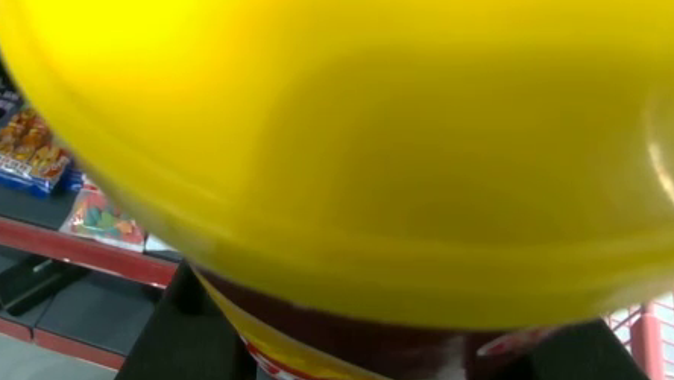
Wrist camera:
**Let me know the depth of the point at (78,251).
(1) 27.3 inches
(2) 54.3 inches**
1

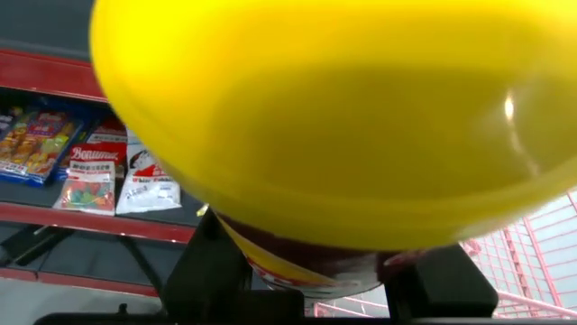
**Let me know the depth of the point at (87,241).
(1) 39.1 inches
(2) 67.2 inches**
1

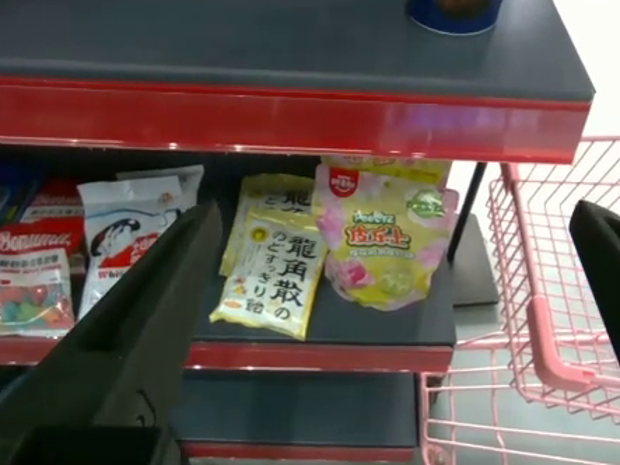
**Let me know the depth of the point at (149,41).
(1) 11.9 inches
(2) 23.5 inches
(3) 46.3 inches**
1

